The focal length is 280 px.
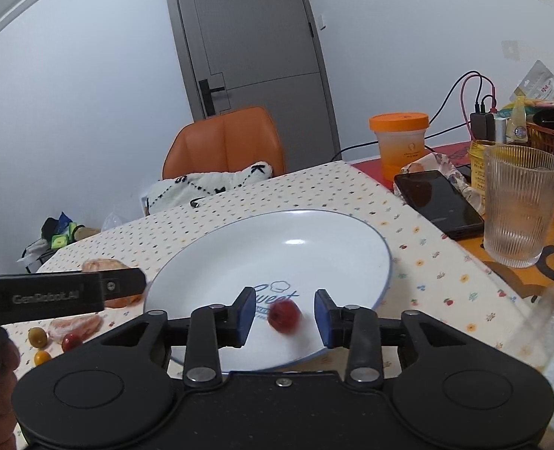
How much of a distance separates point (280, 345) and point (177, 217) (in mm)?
376

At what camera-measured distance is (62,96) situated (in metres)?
1.295

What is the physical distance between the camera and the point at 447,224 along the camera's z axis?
0.252 meters

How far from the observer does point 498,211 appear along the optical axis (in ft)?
0.634

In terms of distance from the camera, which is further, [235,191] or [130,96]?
[130,96]

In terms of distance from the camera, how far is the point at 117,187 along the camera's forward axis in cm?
163.3

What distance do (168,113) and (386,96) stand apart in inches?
49.19

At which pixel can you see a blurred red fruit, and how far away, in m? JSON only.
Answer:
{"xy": [284, 316], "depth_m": 0.182}

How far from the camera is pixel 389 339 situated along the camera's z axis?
85 mm

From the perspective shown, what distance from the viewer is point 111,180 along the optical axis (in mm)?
1604

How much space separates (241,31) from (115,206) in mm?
1401

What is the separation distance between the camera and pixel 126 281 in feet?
0.482

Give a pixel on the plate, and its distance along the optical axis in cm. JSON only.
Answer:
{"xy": [332, 238], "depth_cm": 26.5}

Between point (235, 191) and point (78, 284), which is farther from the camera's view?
point (235, 191)

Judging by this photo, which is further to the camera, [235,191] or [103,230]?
[103,230]

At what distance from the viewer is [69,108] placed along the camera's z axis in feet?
4.407

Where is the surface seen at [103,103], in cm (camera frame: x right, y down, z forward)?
(-110.7, -77.7, 140.4)

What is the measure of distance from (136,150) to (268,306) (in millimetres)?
1706

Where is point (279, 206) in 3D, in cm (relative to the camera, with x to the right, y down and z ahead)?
(0.3, -2.9, 43.1)
